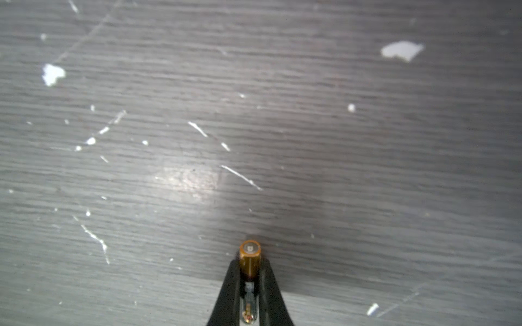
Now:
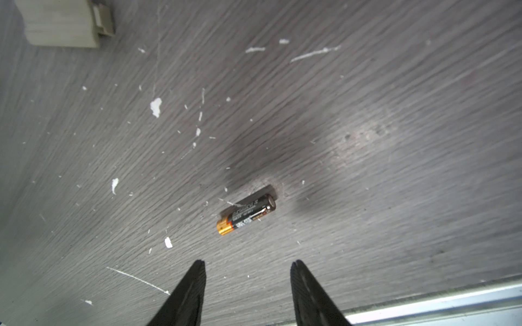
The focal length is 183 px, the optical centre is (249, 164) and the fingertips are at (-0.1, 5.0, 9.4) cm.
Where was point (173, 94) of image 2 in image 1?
[85, 83]
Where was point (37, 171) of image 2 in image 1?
out of view
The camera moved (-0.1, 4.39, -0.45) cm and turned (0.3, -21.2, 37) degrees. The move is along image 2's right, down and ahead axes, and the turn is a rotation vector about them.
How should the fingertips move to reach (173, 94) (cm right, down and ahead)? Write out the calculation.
Same point in image 1: (85, 83)
Lens distortion: small
With the camera's turn undone = (85, 83) rotated by (-0.3, 21.2, -37) degrees = (166, 173)
Disparity in y = 173 − 94 = 79 px
Pixels from centre = 173 − 164 = 9 px
Depth = (focal length × move down − pixels from centre × move ahead) ÷ disparity = (183 × 4.39 − 9 × (-0.45)) ÷ 79 = (803.37 − (-4.05)) ÷ 79 = 807.42 ÷ 79 = 10.2 cm
Right of the camera ≈ -4.2 cm
Down from the camera ≈ -3.7 cm
From the fingertips = (right, down, depth) − fingertips = (-4.2, -3.7, 10.2) − (-0.1, 5.0, 9.4) = (-4.1, -8.7, 0.8) cm
Between the fingers? no
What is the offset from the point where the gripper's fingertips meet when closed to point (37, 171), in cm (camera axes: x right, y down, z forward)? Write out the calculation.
Same point in image 1: out of view, so can't triangulate
Depth by eye ≈ 15.5 cm
Right of the camera ≈ -18.1 cm
Down from the camera ≈ 0.5 cm
From the fingertips = (right, down, depth) − fingertips = (-18.1, 0.5, 15.5) − (-0.1, 5.0, 9.4) = (-18.0, -4.5, 6.1) cm
Between the fingers? no
